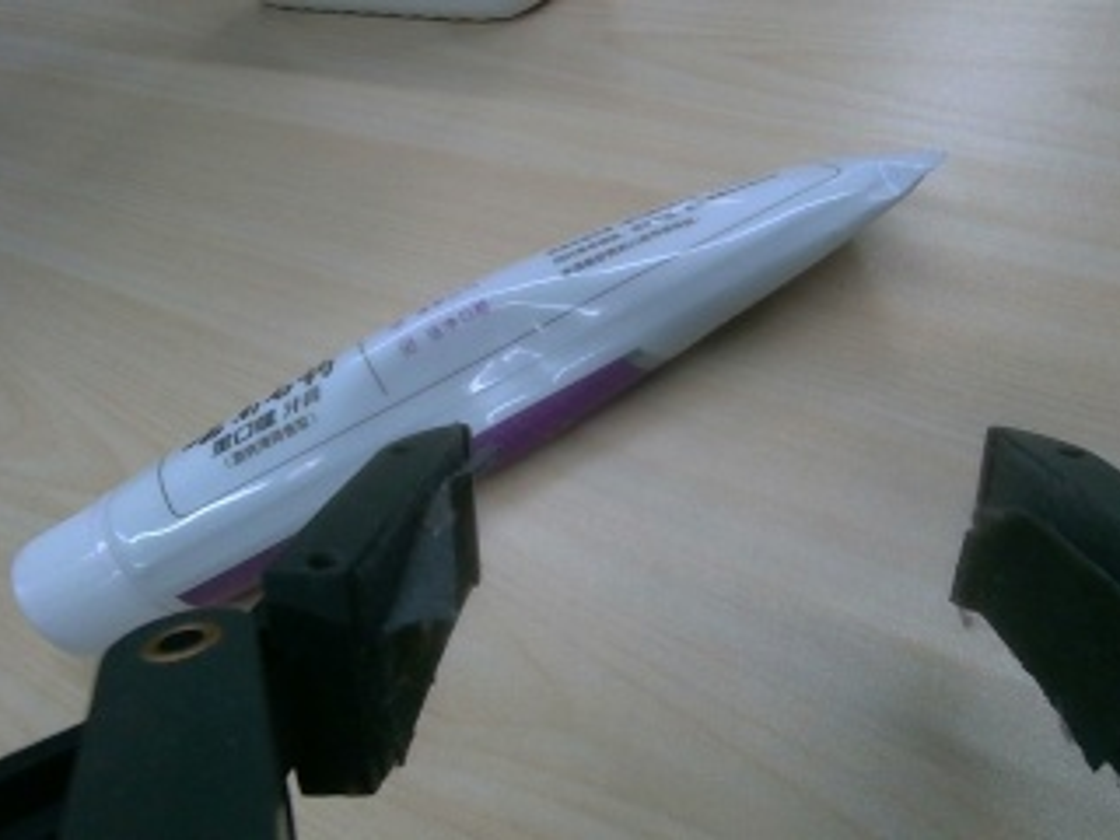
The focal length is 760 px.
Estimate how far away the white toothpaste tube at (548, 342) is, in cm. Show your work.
Physical size ≈ 19.5 cm
Endpoints: (25, 607), (921, 154)
Apparent size = √((921 - 25)² + (607 - 154)²) = 1004 px
Distance from the camera = focal length × physical size / apparent size = 760 × 19.5 / 1004 = 14.8 cm
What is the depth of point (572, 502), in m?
0.159
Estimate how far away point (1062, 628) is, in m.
0.079
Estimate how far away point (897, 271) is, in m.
0.175
